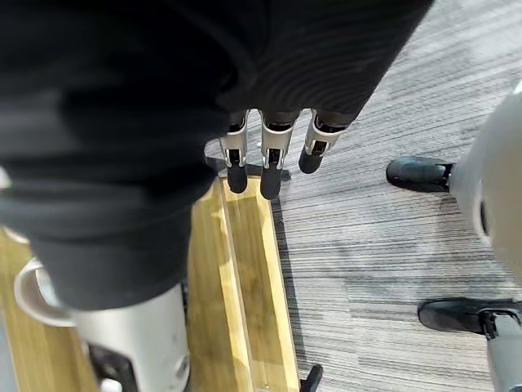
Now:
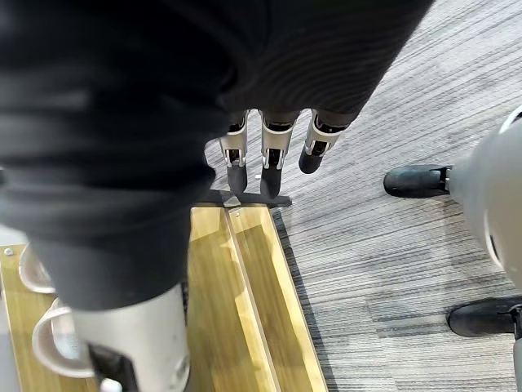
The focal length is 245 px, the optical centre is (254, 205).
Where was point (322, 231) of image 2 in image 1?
[316, 210]
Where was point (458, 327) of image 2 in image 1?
[426, 319]
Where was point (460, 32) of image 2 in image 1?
[500, 18]
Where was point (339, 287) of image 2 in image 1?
[322, 266]
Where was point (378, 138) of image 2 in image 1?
[391, 122]
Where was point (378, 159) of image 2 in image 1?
[385, 145]
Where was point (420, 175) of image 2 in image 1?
[424, 168]
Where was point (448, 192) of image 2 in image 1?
[447, 189]
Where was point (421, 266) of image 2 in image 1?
[404, 258]
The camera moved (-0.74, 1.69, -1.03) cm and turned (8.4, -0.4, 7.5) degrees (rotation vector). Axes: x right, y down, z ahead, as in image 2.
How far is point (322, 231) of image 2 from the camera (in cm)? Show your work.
In image 1: (316, 210)
Lens distortion: small
Without the rotation = (316, 210) rotated by (-8.4, 0.4, -7.5) degrees = (321, 238)
Parallax in y = 238 - 231 = 7 px, too small to triangulate
Depth by eye ~ 61.8 cm
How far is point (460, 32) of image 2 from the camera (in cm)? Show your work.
In image 1: (500, 18)
Lens distortion: too large to triangulate
Depth by eye ~ 47.7 cm
